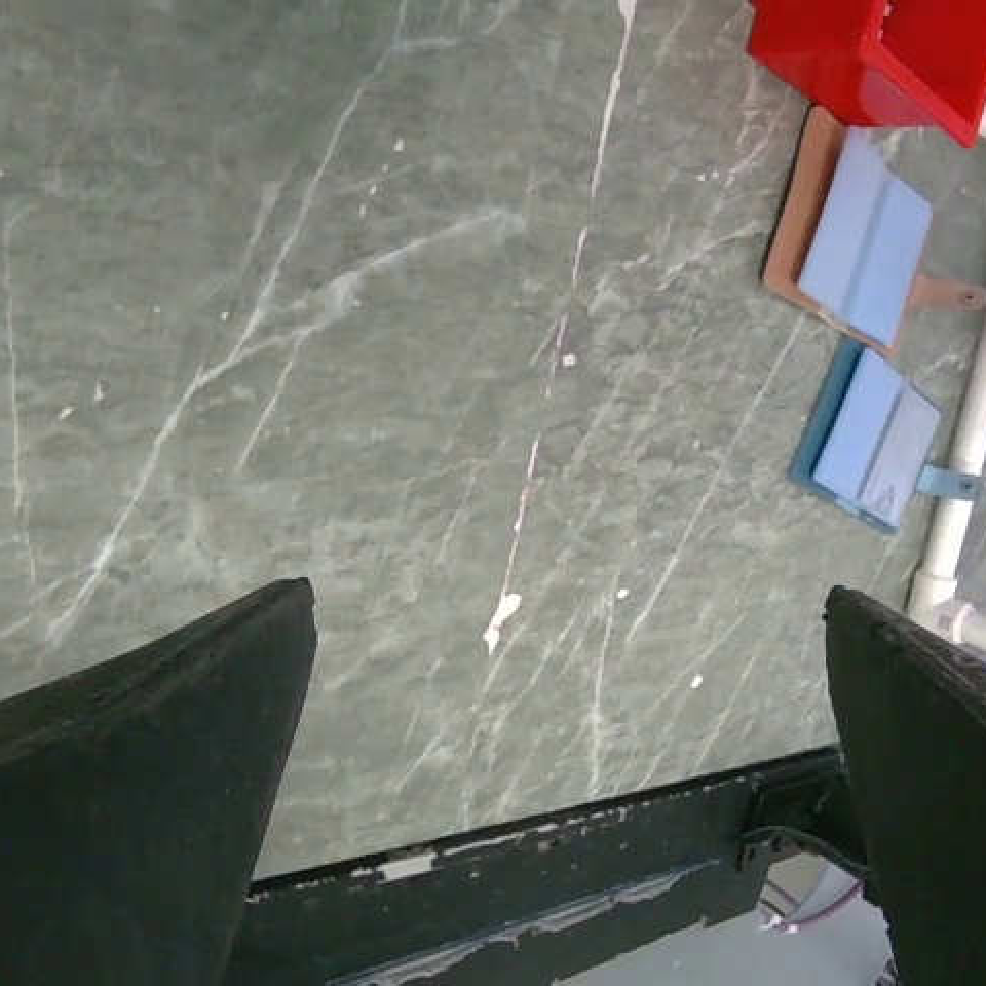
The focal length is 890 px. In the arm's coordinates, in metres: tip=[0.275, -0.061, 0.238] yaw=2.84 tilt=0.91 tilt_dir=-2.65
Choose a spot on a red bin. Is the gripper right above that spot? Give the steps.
Red bin: pixel (884, 60)
Where the gripper would land: (155, 405)
Gap right in the image ≈ 0.308 m
Gap up in the image ≈ 0.138 m
Image right, in the arm's axes = (cos(yaw), sin(yaw)) = (cos(2.84), sin(2.84)) = (-0.955, 0.297)
Image up, in the arm's axes = (-sin(yaw), cos(yaw)) = (-0.297, -0.955)
Move = gap right · image right + gap up · image up = 0.308 · (-0.955, 0.297) + 0.138 · (-0.297, -0.955) = (-0.335, -0.040) m
Target = tip + move = (0.275, -0.061) + (-0.335, -0.040) = (-0.060, -0.101) m
Distance to move = √((-0.335)² + (-0.040)²) = 0.337 m
Lined up (within 0.02 m)? 0.337 ≥ 0.02, so no
